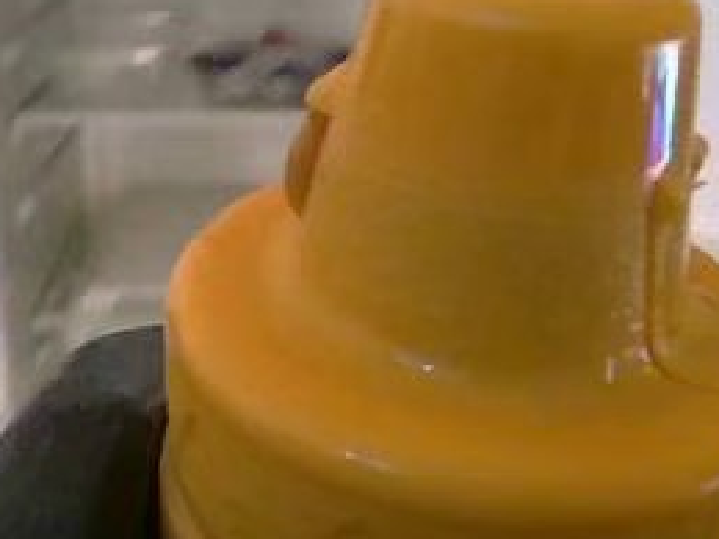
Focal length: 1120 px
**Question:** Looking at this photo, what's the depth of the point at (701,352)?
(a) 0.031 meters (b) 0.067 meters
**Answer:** (b)

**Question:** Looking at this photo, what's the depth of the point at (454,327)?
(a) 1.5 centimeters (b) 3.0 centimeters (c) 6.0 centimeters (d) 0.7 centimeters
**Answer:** (c)

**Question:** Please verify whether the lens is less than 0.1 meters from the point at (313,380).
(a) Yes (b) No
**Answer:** (a)

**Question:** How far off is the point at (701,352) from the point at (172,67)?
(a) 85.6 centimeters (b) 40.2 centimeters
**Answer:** (a)

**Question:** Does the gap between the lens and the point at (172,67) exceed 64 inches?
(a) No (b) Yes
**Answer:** (a)

